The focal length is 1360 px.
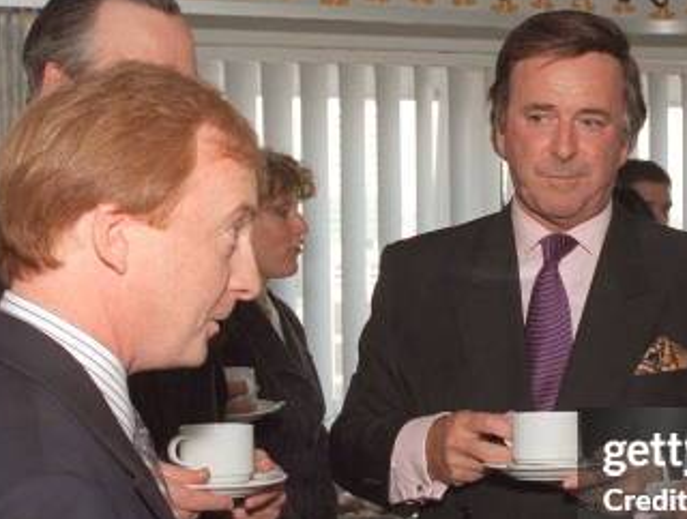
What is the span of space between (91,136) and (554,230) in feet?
3.47

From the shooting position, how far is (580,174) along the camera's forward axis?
2018 millimetres

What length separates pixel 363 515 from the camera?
3.79 meters

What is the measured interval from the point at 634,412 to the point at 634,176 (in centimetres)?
264

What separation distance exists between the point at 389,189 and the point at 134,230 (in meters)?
4.17

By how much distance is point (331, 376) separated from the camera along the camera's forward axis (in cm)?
534

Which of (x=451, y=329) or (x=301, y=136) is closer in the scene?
(x=451, y=329)

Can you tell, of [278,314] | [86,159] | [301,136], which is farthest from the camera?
[301,136]

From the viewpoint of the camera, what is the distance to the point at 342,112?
5288 millimetres

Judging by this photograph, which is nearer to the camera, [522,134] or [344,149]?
[522,134]

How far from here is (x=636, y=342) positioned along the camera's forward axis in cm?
194

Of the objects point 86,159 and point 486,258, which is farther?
point 486,258

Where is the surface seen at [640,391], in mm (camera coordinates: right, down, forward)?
(428, 190, 1923)

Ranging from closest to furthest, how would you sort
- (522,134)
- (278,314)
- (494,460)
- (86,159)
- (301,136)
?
(86,159), (494,460), (522,134), (278,314), (301,136)

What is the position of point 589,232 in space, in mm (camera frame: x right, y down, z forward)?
(375, -41, 2050)

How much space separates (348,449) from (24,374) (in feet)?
3.51

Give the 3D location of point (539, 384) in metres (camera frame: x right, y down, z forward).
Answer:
(0.29, 0.19, 1.98)

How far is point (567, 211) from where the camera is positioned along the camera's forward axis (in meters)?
2.03

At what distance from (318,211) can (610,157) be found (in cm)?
330

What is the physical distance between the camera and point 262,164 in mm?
1289

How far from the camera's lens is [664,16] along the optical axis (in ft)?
17.8

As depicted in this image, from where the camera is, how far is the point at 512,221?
210 centimetres

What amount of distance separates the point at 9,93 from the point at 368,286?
151cm
